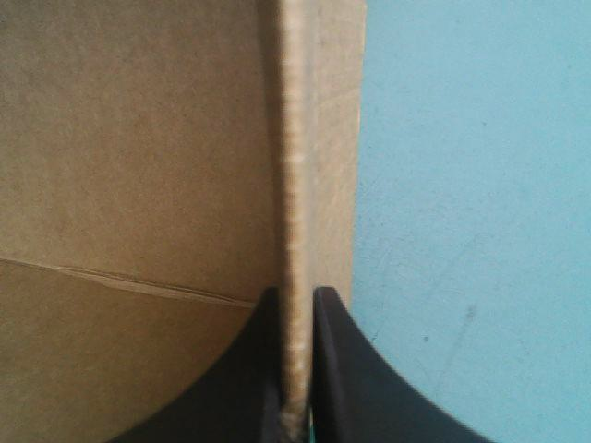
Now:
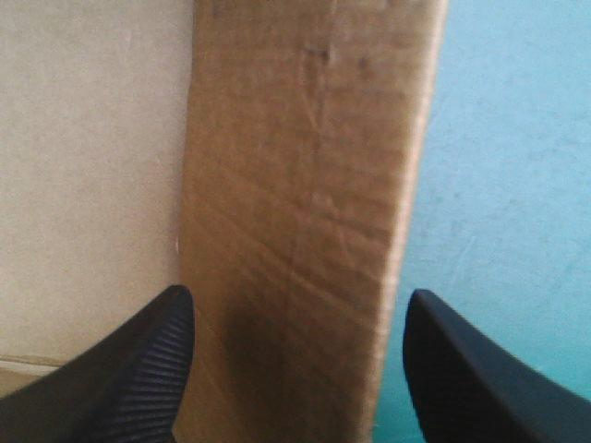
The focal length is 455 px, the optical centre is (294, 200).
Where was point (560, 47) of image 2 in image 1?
[436, 162]
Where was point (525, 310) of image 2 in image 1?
[417, 295]
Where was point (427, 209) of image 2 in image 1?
[367, 229]
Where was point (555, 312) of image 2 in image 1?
[434, 299]
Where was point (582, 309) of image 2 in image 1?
[449, 301]
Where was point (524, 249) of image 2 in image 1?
[417, 259]
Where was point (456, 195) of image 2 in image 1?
[382, 224]
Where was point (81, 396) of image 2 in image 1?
on the gripper
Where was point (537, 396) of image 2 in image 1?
on the gripper
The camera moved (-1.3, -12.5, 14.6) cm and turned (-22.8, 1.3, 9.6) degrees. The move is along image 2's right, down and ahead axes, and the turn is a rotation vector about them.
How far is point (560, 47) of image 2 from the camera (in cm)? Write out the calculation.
Match in image 1: (436, 162)
Lens distortion: small
With the camera's turn undone = (436, 162) rotated by (22.8, -1.3, -9.6) degrees = (417, -63)
Parallax in x = 417 - 560 = -143 px
Pixels from centre = 417 - 294 = 123 px
Depth = (focal length × move right - pixels from centre × move ahead) / parallax = (455 × (-1.3) - 123 × 14.6) / (-143) = (-591.5 - 1795.8) / (-143) = -2387.3 / (-143) = 16.7 cm
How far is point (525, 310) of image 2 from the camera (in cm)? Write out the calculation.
Match in image 1: (417, 295)
Lens distortion: small
With the camera's turn undone = (417, 295) rotated by (22.8, -1.3, -9.6) degrees = (405, 91)
Parallax in y = 91 - 310 = -219 px
Pixels from centre = 91 - 200 = -109 px
Depth = (focal length × move down - pixels from centre × move ahead) / parallax = (455 × (-12.5) - (-109) × 14.6) / (-219) = (-5687.5 - (-1591.4)) / (-219) = -4096.1 / (-219) = 18.7 cm
